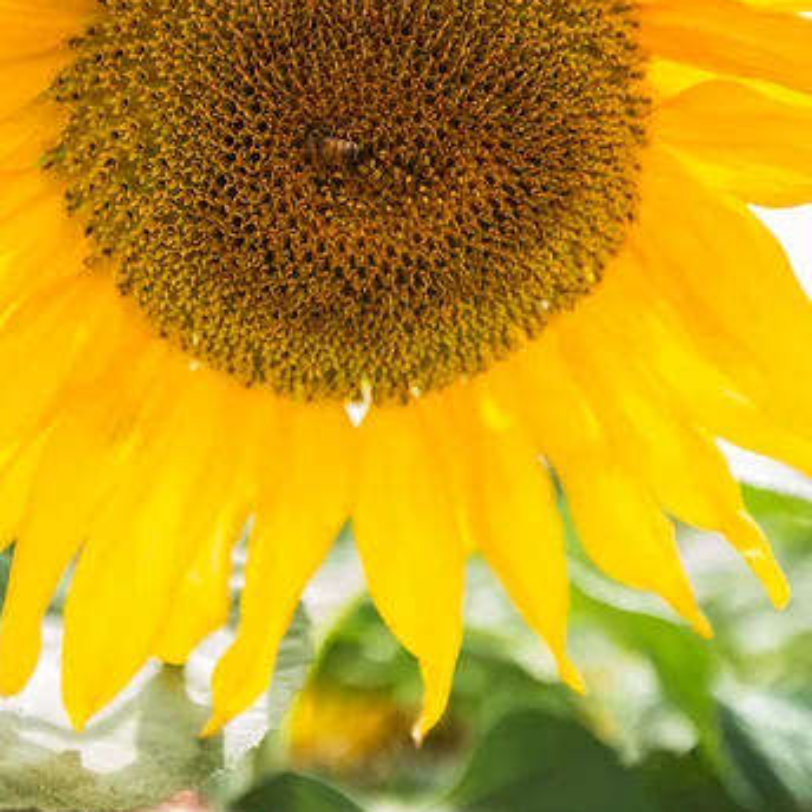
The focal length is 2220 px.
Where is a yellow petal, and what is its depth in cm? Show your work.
Position in the image: (156, 527)
Edge pixels: (71, 716), (223, 381)
Size in the image = sqrt((223 - 71)^2 + (716 - 381)^2) = 368 px
True size: about 9.5 cm
Distance = focal length * true size / size in the image = 2220 * 9.5 / 368 = 57.3 cm
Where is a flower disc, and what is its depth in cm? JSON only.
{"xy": [359, 114], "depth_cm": 51.3}
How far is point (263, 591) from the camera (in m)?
0.572
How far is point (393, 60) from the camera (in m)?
0.507
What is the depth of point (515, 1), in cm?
51.1
